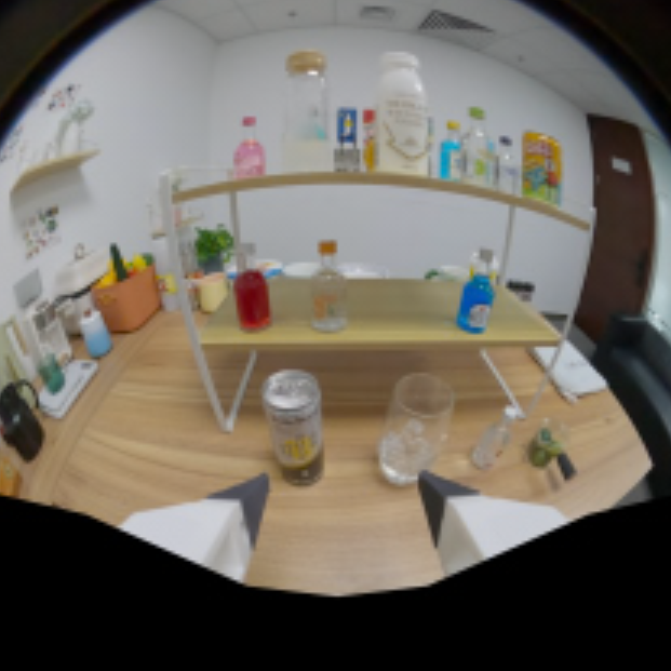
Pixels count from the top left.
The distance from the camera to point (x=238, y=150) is 297 mm.
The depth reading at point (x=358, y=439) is 377 mm.
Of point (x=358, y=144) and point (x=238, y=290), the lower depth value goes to point (x=238, y=290).
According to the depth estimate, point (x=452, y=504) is 83 mm from the camera.
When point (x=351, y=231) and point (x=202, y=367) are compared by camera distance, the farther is point (x=351, y=231).
